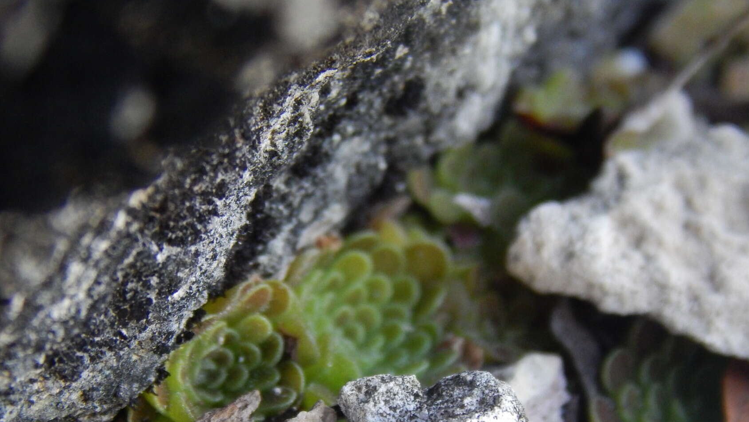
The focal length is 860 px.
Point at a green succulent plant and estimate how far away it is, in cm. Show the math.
Position in the image: (319, 330)
Edges: (128, 415), (469, 269)
Size in the image = sqrt((469 - 128)**2 + (415 - 269)**2) = 371 px
Physical size ~ 3.3 cm
Distance from the camera = focal length * physical size / size in the image = 860 * 3.3 / 371 = 7.6 cm
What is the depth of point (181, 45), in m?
0.047
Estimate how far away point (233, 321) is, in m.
0.071
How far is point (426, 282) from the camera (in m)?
0.085
